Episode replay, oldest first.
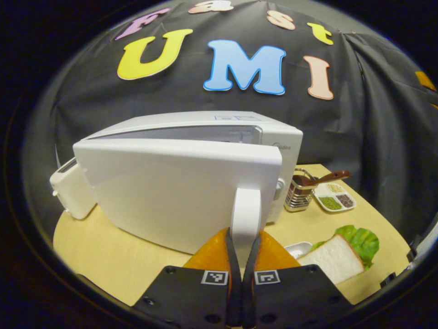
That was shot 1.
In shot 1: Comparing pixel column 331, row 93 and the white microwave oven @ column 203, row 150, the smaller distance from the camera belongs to the white microwave oven @ column 203, row 150.
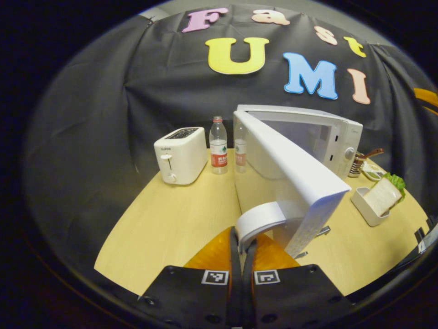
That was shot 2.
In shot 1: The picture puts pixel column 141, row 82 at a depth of 0.461 m.
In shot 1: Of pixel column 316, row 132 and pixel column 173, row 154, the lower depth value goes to pixel column 173, row 154.
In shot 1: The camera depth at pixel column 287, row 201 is 0.375 m.
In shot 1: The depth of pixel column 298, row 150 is 0.224 m.
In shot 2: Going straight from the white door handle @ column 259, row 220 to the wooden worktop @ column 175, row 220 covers 0.330 m.
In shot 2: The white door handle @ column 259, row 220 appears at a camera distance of 0.102 m.
